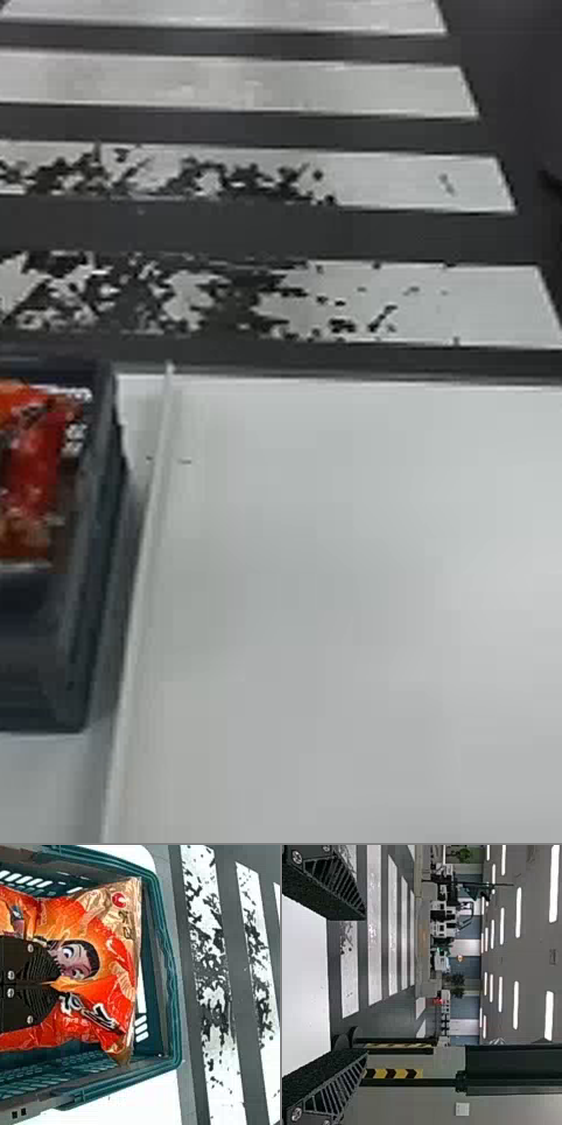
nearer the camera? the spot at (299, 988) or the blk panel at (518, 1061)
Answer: spot at (299, 988)
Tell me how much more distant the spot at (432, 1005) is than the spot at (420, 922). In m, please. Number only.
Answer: 3.82
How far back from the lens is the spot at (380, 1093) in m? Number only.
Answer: 2.48
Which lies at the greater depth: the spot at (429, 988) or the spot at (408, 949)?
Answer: spot at (429, 988)
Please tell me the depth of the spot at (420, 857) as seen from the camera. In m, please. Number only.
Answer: 6.45
